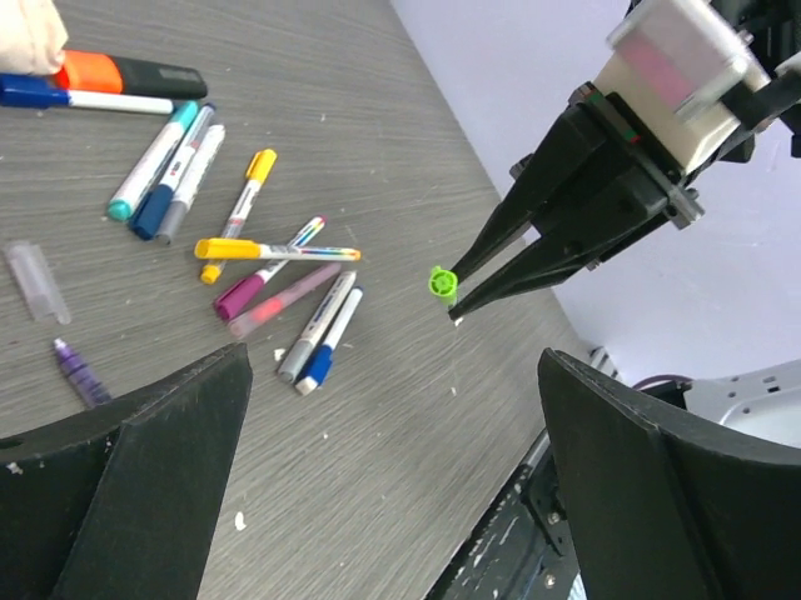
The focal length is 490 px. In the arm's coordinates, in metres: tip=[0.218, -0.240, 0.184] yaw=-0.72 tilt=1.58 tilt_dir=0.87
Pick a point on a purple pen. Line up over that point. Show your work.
Purple pen: at (73, 365)
Going straight down, the gripper lands at: (161, 492)
Error right in the picture: about -0.062 m
Error up in the picture: about 0.042 m
Picture right, in the arm's axes = (cos(yaw), sin(yaw)) = (cos(-0.72), sin(-0.72)) = (0.752, -0.659)
Picture up, in the arm's axes = (-sin(yaw), cos(yaw)) = (0.659, 0.752)
Move = error right * picture right + error up * picture up = -0.062 * (0.752, -0.659) + 0.042 * (0.659, 0.752) = (-0.019, 0.072) m
Goal = tip + move = (0.218, -0.240) + (-0.019, 0.072) = (0.199, -0.168) m
Length of the move = sqrt((-0.019)^2 + 0.072^2) = 0.074 m
Lined up before moving (within 0.02 m)? 0.074 >= 0.02, so no
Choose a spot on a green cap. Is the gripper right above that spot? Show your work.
Green cap: at (443, 284)
Going straight down, the gripper lands at: (161, 492)
Error right in the picture: about 0.037 m
Error up in the picture: about 0.061 m
Picture right, in the arm's axes = (cos(yaw), sin(yaw)) = (cos(-0.72), sin(-0.72)) = (0.752, -0.659)
Picture up, in the arm's axes = (-sin(yaw), cos(yaw)) = (0.659, 0.752)
Move = error right * picture right + error up * picture up = 0.037 * (0.752, -0.659) + 0.061 * (0.659, 0.752) = (0.068, 0.021) m
Goal = tip + move = (0.218, -0.240) + (0.068, 0.021) = (0.286, -0.219) m
Length of the move = sqrt(0.068^2 + 0.021^2) = 0.071 m
Lined up (within 0.02 m)? 0.071 >= 0.02, so no
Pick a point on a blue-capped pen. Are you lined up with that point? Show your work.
Blue-capped pen: at (321, 361)
Going straight down, the gripper lands at: (161, 492)
Error right in the picture: about 0.070 m
Error up in the picture: about 0.102 m
Picture right, in the arm's axes = (cos(yaw), sin(yaw)) = (cos(-0.72), sin(-0.72)) = (0.752, -0.659)
Picture up, in the arm's axes = (-sin(yaw), cos(yaw)) = (0.659, 0.752)
Move = error right * picture right + error up * picture up = 0.070 * (0.752, -0.659) + 0.102 * (0.659, 0.752) = (0.120, 0.031) m
Goal = tip + move = (0.218, -0.240) + (0.120, 0.031) = (0.338, -0.209) m
Length of the move = sqrt(0.120^2 + 0.031^2) = 0.124 m
Lined up (within 0.02 m)? 0.124 >= 0.02, so no
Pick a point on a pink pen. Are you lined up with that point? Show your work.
Pink pen: at (252, 319)
Going straight down, the gripper lands at: (161, 492)
Error right in the picture: about 0.017 m
Error up in the picture: about 0.111 m
Picture right, in the arm's axes = (cos(yaw), sin(yaw)) = (cos(-0.72), sin(-0.72)) = (0.752, -0.659)
Picture up, in the arm's axes = (-sin(yaw), cos(yaw)) = (0.659, 0.752)
Move = error right * picture right + error up * picture up = 0.017 * (0.752, -0.659) + 0.111 * (0.659, 0.752) = (0.086, 0.072) m
Goal = tip + move = (0.218, -0.240) + (0.086, 0.072) = (0.304, -0.168) m
Length of the move = sqrt(0.086^2 + 0.072^2) = 0.112 m
Lined up (within 0.02 m)? 0.112 >= 0.02, so no
